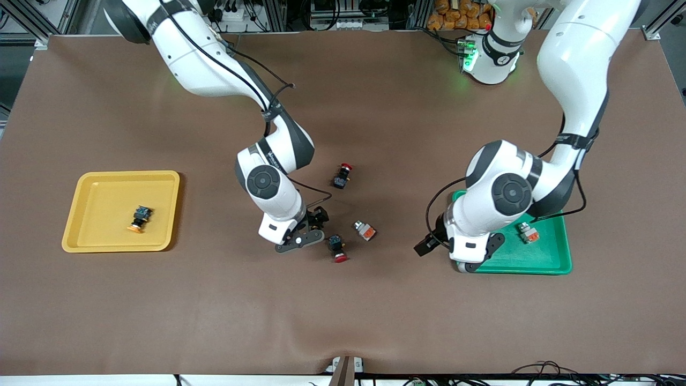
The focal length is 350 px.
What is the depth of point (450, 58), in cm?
131.2
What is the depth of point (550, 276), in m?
1.022
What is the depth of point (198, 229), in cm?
109.8
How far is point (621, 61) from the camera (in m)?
1.299
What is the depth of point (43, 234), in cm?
109.6
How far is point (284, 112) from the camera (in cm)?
74.6
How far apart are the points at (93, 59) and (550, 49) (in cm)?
152.2
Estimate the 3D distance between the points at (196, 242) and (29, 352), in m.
0.525
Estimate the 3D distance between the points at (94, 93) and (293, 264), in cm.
98.5
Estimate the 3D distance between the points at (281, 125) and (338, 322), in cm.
57.8
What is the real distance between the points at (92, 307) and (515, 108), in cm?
149.4
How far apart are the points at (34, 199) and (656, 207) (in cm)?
198.6
